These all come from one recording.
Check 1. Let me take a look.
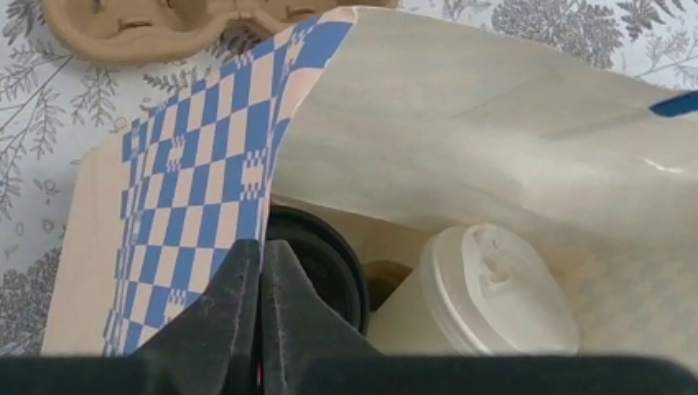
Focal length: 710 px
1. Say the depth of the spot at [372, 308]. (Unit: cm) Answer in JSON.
{"value_cm": 38.1}
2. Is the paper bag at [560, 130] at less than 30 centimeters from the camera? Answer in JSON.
{"value": true}
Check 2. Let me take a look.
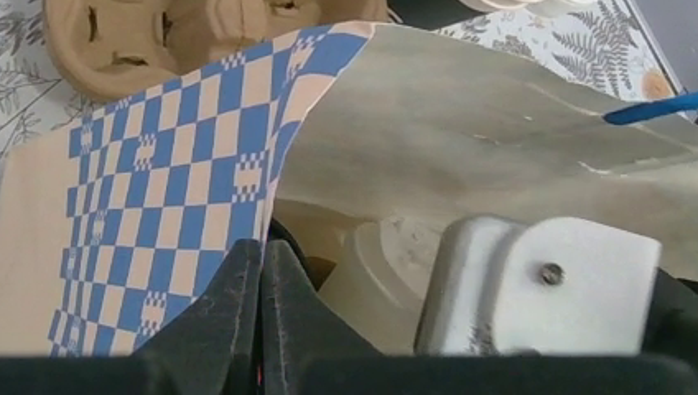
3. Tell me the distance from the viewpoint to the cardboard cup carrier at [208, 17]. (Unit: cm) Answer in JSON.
{"value_cm": 39.6}
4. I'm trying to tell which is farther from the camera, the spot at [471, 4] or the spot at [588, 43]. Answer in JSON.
{"value": "spot at [588, 43]"}
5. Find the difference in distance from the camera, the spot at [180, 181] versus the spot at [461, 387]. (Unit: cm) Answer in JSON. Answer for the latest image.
{"value_cm": 13.8}
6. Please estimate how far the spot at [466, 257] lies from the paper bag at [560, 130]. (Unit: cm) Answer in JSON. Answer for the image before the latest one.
{"value_cm": 10.5}
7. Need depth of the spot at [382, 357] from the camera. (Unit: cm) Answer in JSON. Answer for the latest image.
{"value_cm": 3.5}
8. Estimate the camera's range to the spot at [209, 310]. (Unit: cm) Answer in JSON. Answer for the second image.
{"value_cm": 10.0}
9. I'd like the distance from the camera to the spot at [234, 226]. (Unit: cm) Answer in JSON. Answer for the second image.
{"value_cm": 15.2}
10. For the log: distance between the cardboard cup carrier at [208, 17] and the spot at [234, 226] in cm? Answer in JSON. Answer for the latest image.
{"value_cm": 27.4}
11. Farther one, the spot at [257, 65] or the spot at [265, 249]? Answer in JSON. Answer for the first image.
{"value": "spot at [257, 65]"}
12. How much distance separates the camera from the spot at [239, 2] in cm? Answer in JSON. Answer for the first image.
{"value_cm": 40.8}
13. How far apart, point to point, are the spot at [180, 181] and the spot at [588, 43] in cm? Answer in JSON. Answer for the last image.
{"value_cm": 57.1}
